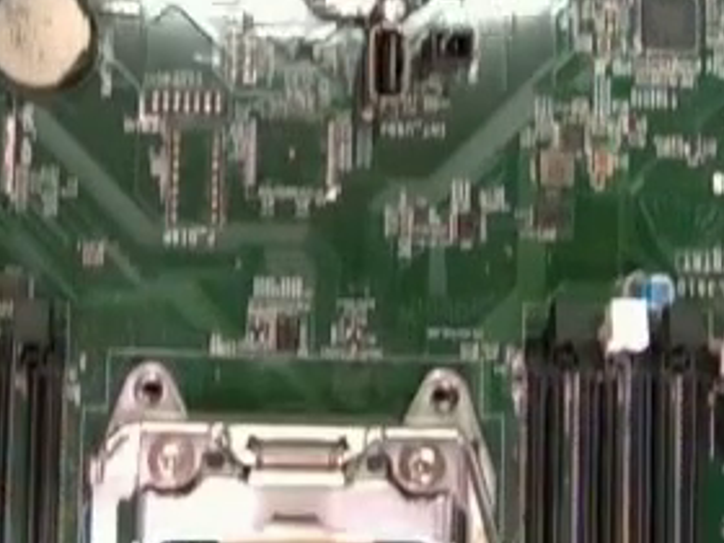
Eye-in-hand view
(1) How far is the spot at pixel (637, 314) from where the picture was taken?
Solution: 0.187 metres
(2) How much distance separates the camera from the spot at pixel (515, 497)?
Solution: 0.198 metres
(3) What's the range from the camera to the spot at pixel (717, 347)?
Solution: 0.195 metres
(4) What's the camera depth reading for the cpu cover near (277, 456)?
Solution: 0.188 metres
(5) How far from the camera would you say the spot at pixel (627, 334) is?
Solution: 0.186 metres
